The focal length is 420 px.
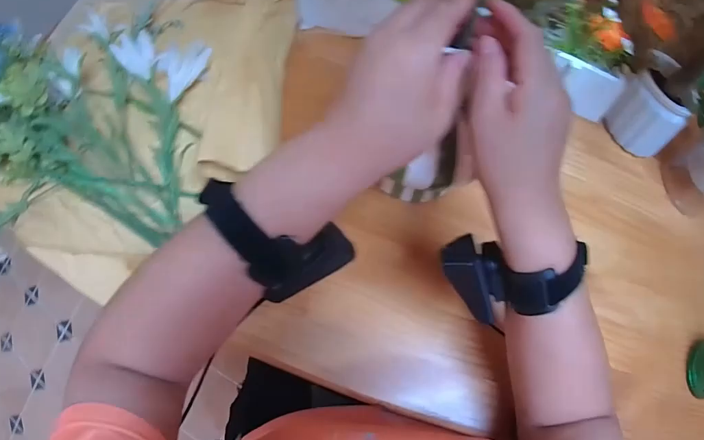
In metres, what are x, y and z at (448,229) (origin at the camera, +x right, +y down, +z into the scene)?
(0.105, 0.011, 0.449)

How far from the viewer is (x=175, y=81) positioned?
44.1 cm

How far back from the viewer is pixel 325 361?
1.259 ft

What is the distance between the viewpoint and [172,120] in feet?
1.45

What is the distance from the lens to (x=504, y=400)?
1.242ft

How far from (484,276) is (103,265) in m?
0.36

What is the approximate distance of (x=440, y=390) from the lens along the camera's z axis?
0.38m

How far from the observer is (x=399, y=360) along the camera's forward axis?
15.35 inches

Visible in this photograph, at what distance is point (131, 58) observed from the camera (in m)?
0.45

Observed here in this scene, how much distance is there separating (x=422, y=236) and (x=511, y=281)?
7.07 inches

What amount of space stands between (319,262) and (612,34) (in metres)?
0.45

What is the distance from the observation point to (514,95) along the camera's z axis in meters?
0.22

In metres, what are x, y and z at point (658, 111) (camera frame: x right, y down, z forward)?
(0.380, -0.133, 0.406)

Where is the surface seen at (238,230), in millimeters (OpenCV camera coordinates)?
(-65, 6, 235)

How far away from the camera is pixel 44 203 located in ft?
1.33
